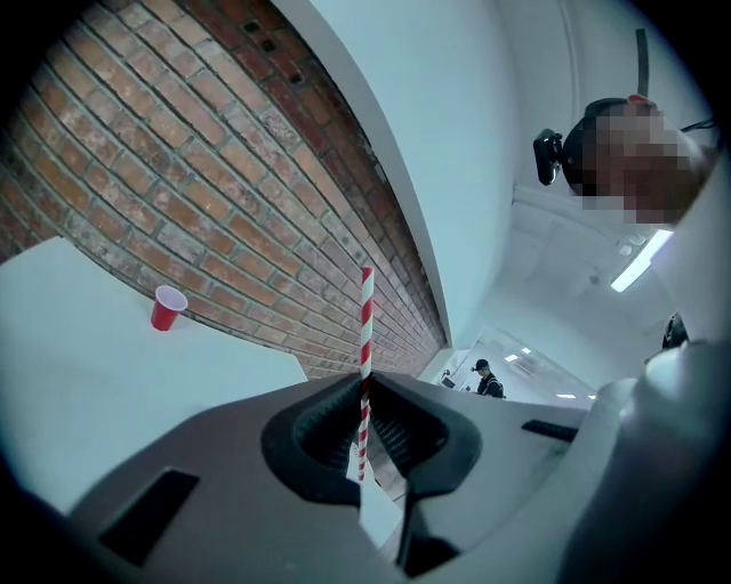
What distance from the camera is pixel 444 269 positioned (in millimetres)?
875

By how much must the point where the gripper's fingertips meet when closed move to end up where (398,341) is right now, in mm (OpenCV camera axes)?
(242, 348, 1184)

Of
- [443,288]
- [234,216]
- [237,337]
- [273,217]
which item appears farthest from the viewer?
[443,288]

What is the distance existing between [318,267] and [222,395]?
44.7 centimetres

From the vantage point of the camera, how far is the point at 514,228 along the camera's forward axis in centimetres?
184.0

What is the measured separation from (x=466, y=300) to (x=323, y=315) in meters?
1.482

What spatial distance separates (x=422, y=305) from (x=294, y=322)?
93.9cm

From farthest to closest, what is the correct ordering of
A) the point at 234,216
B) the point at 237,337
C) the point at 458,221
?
the point at 458,221, the point at 237,337, the point at 234,216

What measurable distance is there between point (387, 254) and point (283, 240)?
451 millimetres

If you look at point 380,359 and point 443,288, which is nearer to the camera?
point 443,288

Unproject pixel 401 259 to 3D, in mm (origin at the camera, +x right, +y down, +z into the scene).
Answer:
(177, -151, 837)

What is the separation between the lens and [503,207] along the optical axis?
1209 mm

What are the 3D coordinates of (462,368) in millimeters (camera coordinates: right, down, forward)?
(2421, 1995, 3801)

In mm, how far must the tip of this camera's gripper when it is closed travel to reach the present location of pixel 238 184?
479

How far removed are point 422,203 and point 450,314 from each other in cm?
112.7

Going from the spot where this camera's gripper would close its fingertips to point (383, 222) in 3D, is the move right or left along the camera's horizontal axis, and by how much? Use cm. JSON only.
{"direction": "right", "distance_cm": 6.1}

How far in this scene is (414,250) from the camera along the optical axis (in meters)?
0.866

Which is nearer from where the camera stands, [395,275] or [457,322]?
[395,275]

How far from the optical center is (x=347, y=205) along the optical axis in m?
0.529

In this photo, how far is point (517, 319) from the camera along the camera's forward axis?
2.230 m

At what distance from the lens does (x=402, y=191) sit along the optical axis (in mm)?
523

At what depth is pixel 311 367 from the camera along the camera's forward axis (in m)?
0.788

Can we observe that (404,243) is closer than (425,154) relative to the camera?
No

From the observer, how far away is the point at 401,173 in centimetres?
45.7

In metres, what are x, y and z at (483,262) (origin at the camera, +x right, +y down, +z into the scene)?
(1.112, -0.256, 1.438)

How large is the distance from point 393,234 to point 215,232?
63.1cm

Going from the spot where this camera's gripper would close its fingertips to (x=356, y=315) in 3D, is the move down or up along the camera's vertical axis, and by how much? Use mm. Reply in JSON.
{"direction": "down", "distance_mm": 69}
